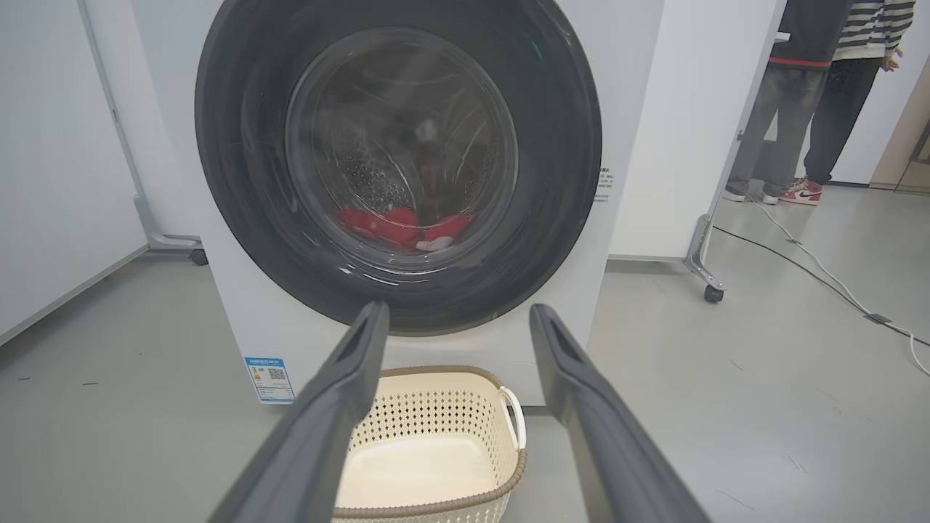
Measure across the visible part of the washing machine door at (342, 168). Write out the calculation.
Physical span ≈ 48.0 cm
Opposite edges: (203, 168), (599, 168)
Span in pixels = 599 - 203 = 396 px
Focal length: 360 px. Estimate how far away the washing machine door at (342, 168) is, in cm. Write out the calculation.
Depth = focal length · physical span / span in pixels = 360 · 48.0 / 396 = 43.6 cm
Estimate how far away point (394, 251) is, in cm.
54.0
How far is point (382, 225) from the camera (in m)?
0.558
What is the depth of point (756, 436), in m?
0.662
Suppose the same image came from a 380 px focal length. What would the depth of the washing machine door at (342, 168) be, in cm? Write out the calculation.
Depth = focal length · physical span / span in pixels = 380 · 48.0 / 396 = 46.1 cm
